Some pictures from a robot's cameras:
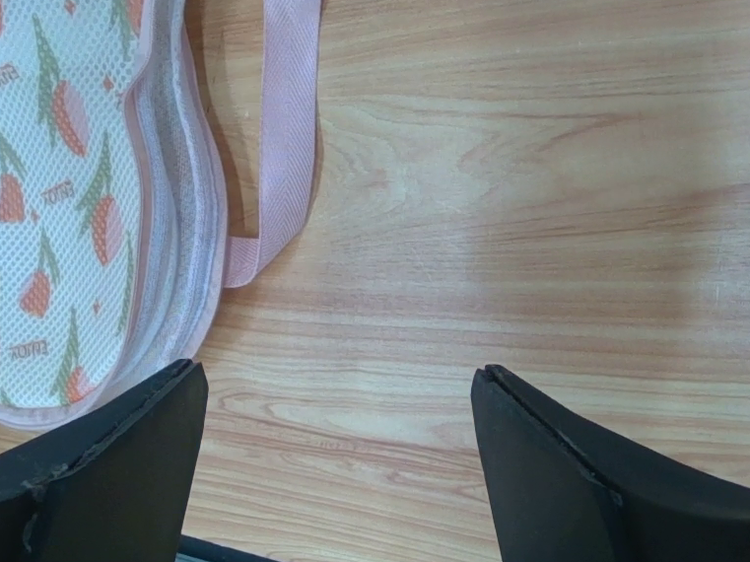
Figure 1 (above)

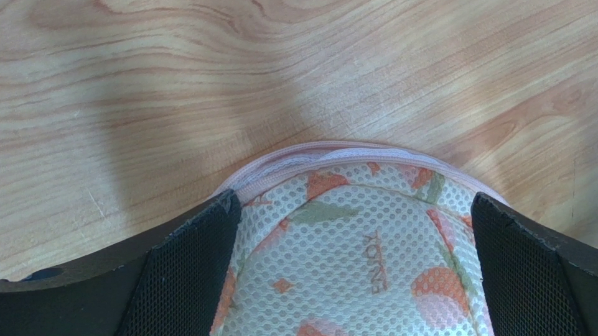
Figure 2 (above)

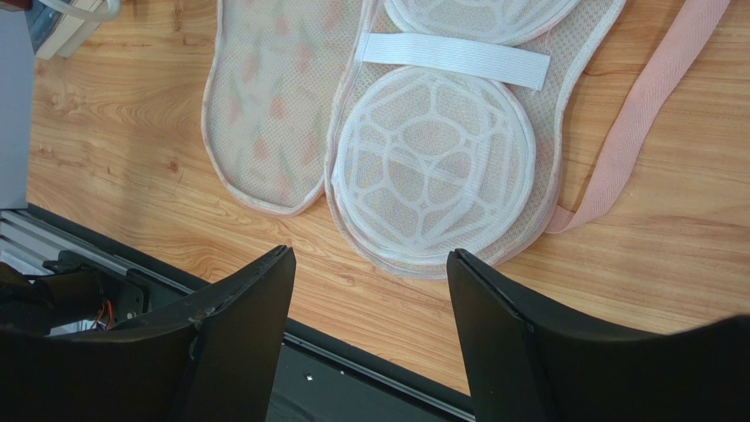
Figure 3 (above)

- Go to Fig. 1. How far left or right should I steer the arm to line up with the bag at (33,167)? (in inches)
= 5 to the left
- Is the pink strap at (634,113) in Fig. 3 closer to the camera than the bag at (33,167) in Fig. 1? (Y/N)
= Y
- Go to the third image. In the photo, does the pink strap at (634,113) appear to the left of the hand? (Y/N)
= N
